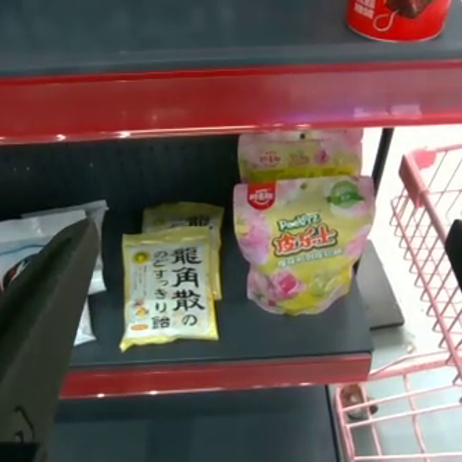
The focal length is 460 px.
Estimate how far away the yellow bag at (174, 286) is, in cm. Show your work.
Physical size ≈ 11.7 cm
Edges: (125, 291), (208, 284)
Apparent size = sqrt((208 - 125)^2 + (291 - 284)^2) = 83 px
Depth = focal length * physical size / apparent size = 460 * 11.7 / 83 = 64.8 cm
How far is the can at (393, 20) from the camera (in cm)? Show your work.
Physical size ≈ 6.0 cm
Edges: (347, 20), (446, 20)
Apparent size = 446 - 347 = 99 px
Depth = focal length * physical size / apparent size = 460 * 6.0 / 99 = 27.9 cm
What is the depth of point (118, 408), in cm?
95.8
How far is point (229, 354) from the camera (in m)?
0.606
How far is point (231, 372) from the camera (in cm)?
60.7
